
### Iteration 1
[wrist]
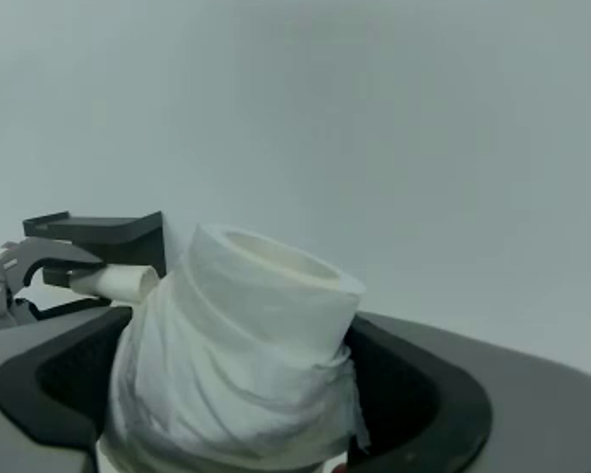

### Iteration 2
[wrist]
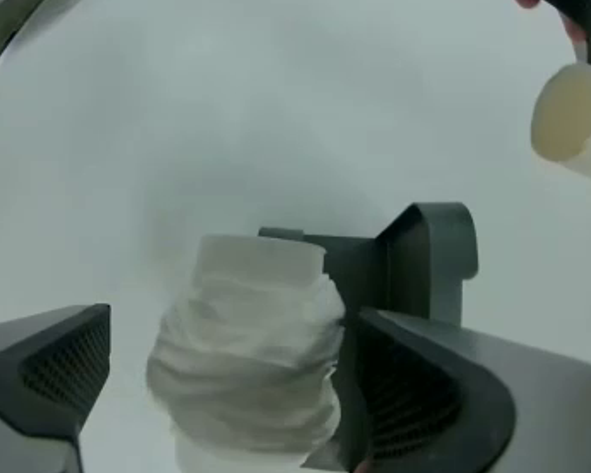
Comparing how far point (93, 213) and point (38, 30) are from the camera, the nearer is point (93, 213).
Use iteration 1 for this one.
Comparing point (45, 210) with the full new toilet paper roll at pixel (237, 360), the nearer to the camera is the full new toilet paper roll at pixel (237, 360).
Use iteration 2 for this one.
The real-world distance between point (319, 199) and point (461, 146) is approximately 4.7 in.
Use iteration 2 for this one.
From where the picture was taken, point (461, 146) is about 7.4 in away.
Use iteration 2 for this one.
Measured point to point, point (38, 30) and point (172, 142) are 28.0 in apart.
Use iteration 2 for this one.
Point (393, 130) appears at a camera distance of 7.7 in.
